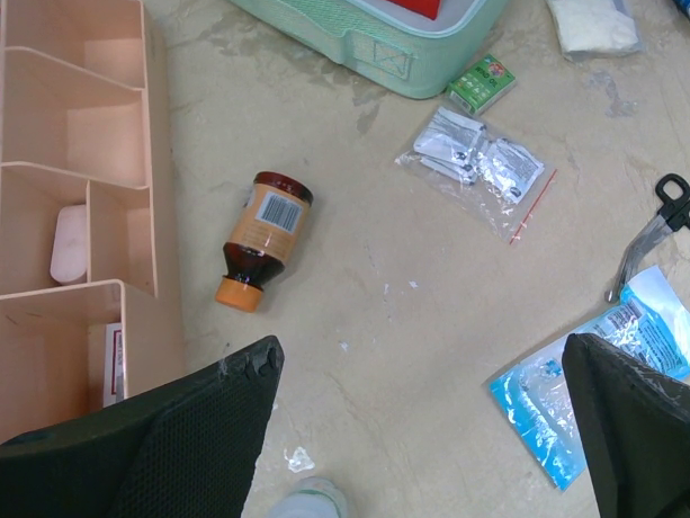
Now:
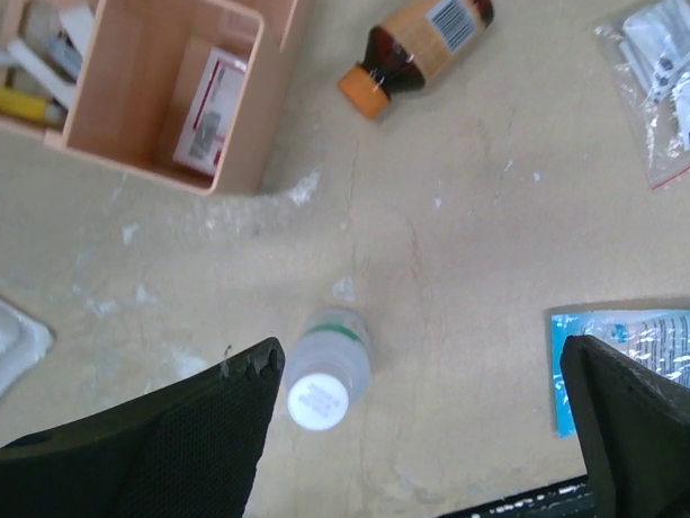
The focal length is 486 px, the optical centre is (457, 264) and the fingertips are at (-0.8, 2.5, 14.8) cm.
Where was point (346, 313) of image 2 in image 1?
[308, 480]
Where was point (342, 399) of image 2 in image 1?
out of view
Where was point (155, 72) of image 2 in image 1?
[68, 368]
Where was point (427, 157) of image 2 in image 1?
[317, 316]
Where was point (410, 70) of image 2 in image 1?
[267, 261]
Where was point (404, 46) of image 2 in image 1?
[251, 247]
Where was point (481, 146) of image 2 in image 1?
[356, 286]
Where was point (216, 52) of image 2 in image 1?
[111, 326]
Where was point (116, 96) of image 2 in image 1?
[38, 400]
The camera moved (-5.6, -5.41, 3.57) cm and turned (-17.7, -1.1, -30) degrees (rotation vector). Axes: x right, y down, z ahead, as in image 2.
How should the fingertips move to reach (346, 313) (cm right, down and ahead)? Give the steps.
In image 1: (308, 480)
Lens distortion: small
Corrected for the turn = (308, 480) rotated by (17.7, 1.1, 30) degrees = (281, 231)
Disparity in y = 231 - 313 = -82 px
Pixels from centre = 231 - 264 = -33 px
Depth = (focal length · move down - pixels from centre · move ahead) / disparity = (486 · (-5.41) - (-33) · 3.57) / (-82) = (-2629.26 - (-117.81)) / (-82) = -2511.45 / (-82) = 30.6 cm
Right of the camera = (x - centre x) · depth / focal length = (346 - 457) · 30.6 / 486 = -7.0 cm
Down from the camera = (y - centre y) · depth / focal length = (313 - 264) · 30.6 / 486 = 3.1 cm
From the fingertips = (right, down, depth) - fingertips = (-7.0, 3.1, 30.6) - (-0.8, 2.5, 14.8) = (-6.2, 0.6, 15.8) cm
Would closing now pinch that exact spot? no
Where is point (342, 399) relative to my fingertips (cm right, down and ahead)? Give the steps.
In image 1: out of view, so can't triangulate
Depth by eye ≈ 22.7 cm
Right of the camera = (x - centre x) · depth / focal length = (342 - 457) · 22.7 / 486 = -5.4 cm
Down from the camera = (y - centre y) · depth / focal length = (399 - 264) · 22.7 / 486 = 6.3 cm
From the fingertips = (right, down, depth) - fingertips = (-5.4, 6.3, 22.7) - (-0.8, 2.5, 14.8) = (-4.6, 3.8, 7.9) cm
Would closing now pinch that exact spot? no
